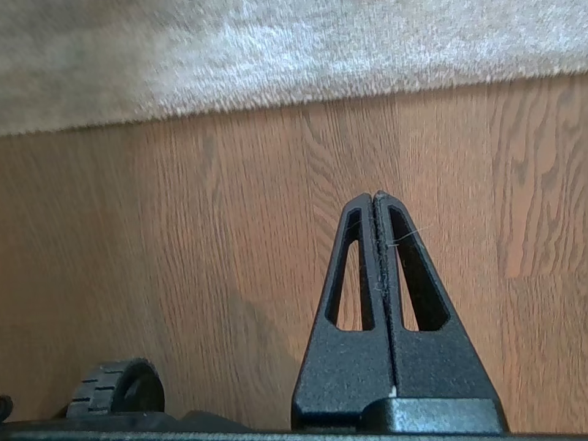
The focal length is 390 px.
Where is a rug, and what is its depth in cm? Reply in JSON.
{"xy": [63, 63], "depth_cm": 52.4}
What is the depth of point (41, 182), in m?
0.56
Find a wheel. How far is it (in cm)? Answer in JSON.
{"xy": [120, 388], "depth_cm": 49.1}
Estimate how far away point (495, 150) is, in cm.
53.2
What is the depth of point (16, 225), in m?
0.57
